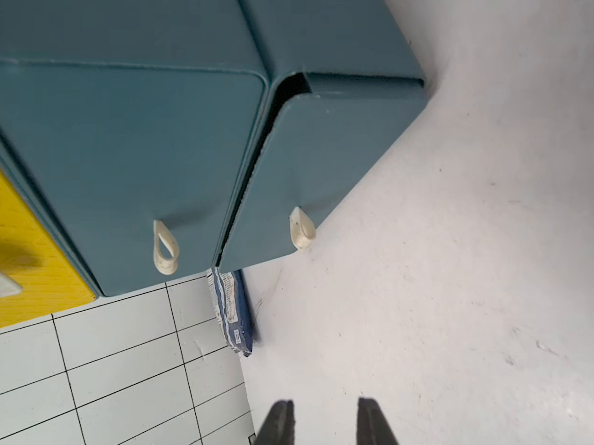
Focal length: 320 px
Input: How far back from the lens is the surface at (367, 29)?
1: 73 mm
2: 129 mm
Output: 2
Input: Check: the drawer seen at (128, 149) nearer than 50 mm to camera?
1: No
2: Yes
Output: 1
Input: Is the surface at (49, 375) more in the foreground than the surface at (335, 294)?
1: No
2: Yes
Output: 1
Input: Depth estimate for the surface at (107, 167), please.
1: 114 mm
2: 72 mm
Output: 1
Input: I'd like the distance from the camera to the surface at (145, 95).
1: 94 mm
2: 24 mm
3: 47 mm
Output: 1
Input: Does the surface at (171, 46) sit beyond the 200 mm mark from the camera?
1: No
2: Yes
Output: 1
